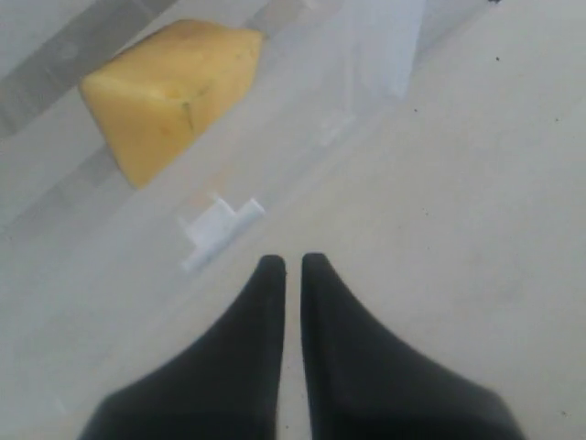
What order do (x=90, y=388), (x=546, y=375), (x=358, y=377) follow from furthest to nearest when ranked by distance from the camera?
1. (x=90, y=388)
2. (x=546, y=375)
3. (x=358, y=377)

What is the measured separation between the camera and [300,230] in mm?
325

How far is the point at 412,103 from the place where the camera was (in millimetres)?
342

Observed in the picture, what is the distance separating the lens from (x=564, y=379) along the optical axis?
0.271 meters

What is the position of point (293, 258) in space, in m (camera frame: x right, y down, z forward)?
(0.002, 0.041, 0.319)

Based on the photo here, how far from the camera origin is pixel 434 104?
1.112ft

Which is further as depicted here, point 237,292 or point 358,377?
point 237,292

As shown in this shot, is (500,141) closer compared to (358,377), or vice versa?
(358,377)

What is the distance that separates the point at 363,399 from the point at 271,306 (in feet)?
0.128

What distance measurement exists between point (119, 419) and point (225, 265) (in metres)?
0.275

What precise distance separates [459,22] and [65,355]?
379mm

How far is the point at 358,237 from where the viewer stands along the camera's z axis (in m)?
0.317

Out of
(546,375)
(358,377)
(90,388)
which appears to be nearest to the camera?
(358,377)

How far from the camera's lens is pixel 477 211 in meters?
0.310

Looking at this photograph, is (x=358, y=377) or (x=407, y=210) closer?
(x=358, y=377)

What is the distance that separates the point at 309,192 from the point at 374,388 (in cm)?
27.1

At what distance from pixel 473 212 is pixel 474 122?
6.8 cm

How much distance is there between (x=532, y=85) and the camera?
0.331m

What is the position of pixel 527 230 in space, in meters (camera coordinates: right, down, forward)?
(0.156, 0.020, 0.301)

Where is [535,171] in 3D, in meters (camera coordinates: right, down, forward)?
(0.167, -0.019, 0.312)

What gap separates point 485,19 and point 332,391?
14.32 inches

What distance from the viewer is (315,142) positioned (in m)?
0.316

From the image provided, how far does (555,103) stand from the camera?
1.064 feet
